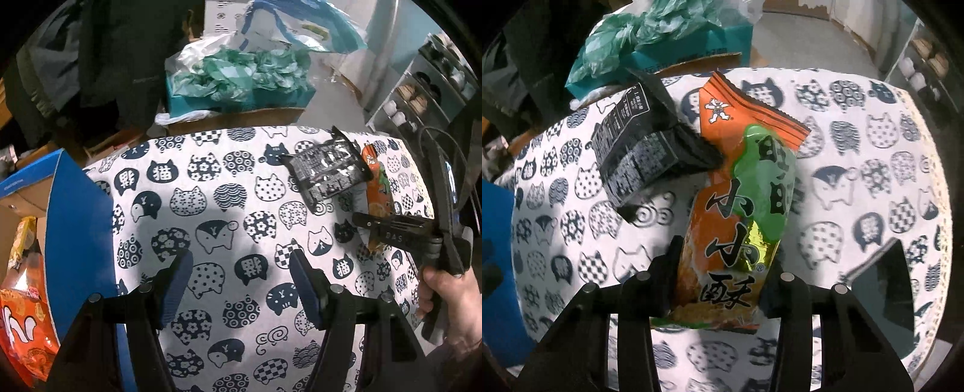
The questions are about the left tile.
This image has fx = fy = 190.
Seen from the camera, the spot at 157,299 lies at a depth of 6.8 cm.
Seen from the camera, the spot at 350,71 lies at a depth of 107.9 cm.
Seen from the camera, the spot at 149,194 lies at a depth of 19.1 cm.
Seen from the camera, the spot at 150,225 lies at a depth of 17.8 cm.
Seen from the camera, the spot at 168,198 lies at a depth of 19.6 cm.
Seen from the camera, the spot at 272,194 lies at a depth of 23.2 cm.
